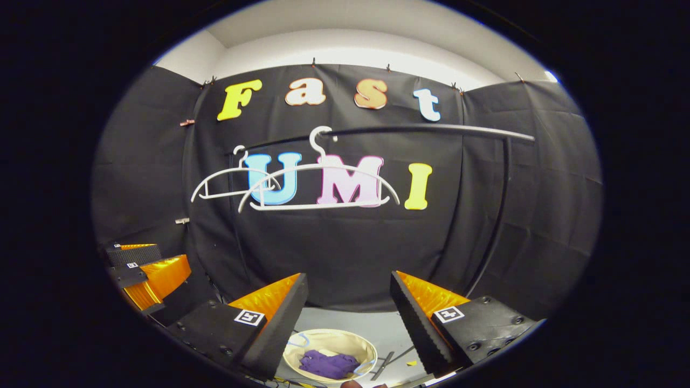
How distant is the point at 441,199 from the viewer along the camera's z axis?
37.09 inches

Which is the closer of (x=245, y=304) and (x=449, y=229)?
(x=245, y=304)

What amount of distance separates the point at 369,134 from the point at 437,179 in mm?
502

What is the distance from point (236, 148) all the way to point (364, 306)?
1365 millimetres

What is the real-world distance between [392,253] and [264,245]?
76.0 centimetres

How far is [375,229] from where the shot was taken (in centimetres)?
91.8

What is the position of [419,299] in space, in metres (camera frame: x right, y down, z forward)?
(0.049, 0.078, 0.090)

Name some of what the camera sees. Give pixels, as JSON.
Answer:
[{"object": "hamper", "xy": [328, 339]}, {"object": "purple garment", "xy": [328, 364]}]

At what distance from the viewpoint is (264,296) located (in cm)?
9.7

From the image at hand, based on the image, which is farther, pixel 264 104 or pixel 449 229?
pixel 449 229

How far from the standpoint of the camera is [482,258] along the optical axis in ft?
2.46

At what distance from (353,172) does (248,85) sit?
0.93 meters

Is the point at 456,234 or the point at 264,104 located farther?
the point at 456,234

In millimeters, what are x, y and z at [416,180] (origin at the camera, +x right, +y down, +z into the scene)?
(391, -111, 907)

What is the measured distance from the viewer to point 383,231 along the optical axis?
3.038ft

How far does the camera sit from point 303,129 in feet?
2.67

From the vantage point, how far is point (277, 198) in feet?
2.75

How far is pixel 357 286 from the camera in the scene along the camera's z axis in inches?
39.45
